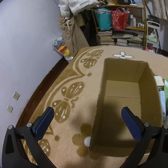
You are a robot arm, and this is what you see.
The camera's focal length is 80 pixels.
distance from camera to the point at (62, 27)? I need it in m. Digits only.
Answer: 0.836
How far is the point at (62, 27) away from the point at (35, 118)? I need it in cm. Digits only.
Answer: 106.2
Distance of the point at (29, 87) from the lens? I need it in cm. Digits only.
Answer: 90.8
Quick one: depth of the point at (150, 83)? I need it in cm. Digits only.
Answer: 16.3
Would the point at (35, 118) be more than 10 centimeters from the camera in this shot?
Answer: Yes.
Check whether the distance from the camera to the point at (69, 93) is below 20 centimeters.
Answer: No.
